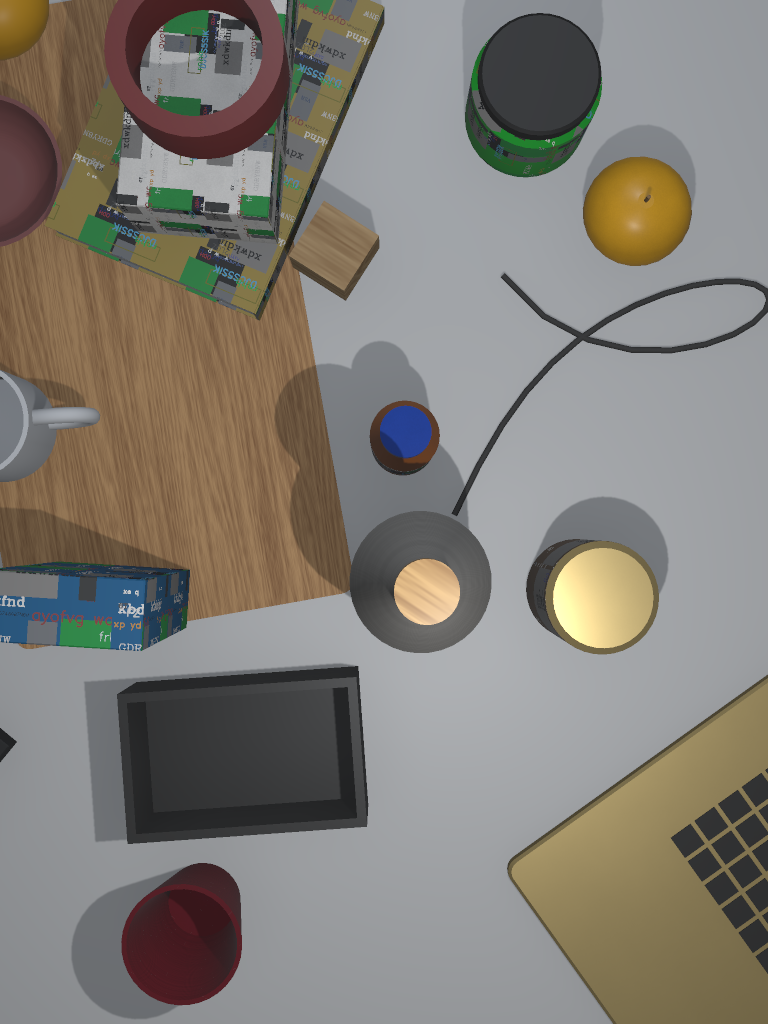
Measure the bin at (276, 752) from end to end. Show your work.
Real size ≈ 14.8 cm
Endpoints: (122, 763), (363, 746)
Size in pixels = √((363 - 122)² + (763 - 746)²) = 242 px
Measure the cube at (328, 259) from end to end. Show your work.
Real size ≈ 4.7 cm
Endpoints: (315, 281), (354, 220)
Size in pixels = √((354 - 315)² + (281 - 220)²) = 72 px
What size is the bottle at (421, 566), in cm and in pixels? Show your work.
Real size ≈ 7.4 cm
Endpoints: (421, 511), (421, 652)
Size in pixels = 652 - 511 = 141 px
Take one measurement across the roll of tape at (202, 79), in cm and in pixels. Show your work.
Real size ≈ 9.9 cm
Endpoints: (110, 79), (288, 79)
Size in pixels = 288 - 110 = 178 px
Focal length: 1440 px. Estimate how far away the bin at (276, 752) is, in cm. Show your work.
Distance from the camera = focal length · real size / size in pixels = 1440 · 14.8 / 242 = 88.1 cm
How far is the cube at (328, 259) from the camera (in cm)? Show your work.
Distance from the camera = focal length · real size / size in pixels = 1440 · 4.7 / 72 = 94.0 cm
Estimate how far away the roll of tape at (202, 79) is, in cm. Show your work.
Distance from the camera = focal length · real size / size in pixels = 1440 · 9.9 / 178 = 80.1 cm
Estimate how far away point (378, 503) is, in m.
0.953
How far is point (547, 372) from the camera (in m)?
0.952
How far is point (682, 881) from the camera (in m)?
0.939
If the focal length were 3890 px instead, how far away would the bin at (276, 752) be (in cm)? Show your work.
Distance from the camera = focal length · real size / size in pixels = 3890 · 14.8 / 242 = 237.9 cm
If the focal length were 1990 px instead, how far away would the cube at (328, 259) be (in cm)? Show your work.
Distance from the camera = focal length · real size / size in pixels = 1990 · 4.7 / 72 = 129.9 cm
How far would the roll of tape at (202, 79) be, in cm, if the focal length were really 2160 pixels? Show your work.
Distance from the camera = focal length · real size / size in pixels = 2160 · 9.9 / 178 = 120.1 cm
